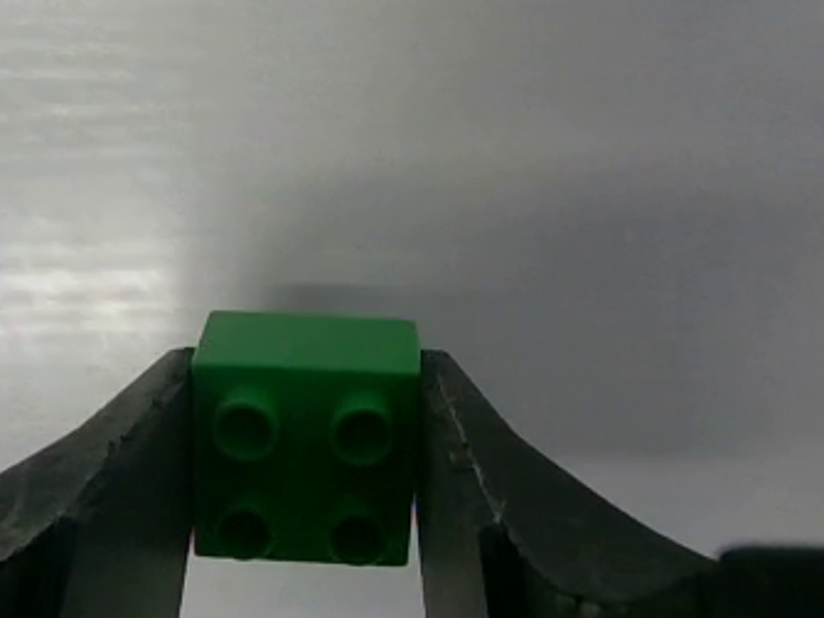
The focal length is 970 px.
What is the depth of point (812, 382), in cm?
16.7
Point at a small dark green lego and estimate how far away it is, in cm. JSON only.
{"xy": [308, 437], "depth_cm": 13.3}
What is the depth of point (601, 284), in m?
0.162
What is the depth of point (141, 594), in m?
0.104
